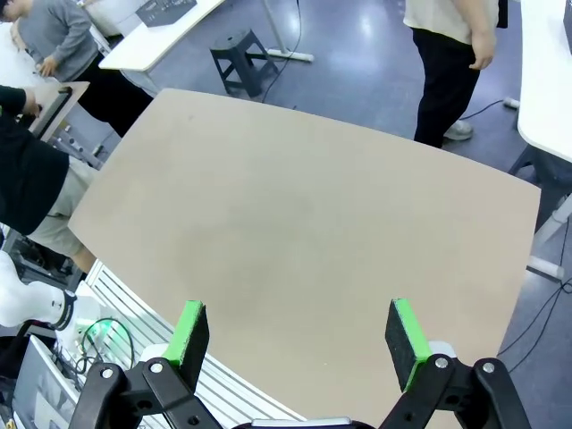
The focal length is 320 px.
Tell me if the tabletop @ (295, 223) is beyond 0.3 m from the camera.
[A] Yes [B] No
A
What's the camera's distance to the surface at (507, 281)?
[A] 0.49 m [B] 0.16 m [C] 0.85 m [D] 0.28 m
A
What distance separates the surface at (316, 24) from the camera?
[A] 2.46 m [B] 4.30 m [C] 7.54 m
A
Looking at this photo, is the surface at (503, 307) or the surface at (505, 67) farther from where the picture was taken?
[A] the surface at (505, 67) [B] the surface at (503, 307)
A
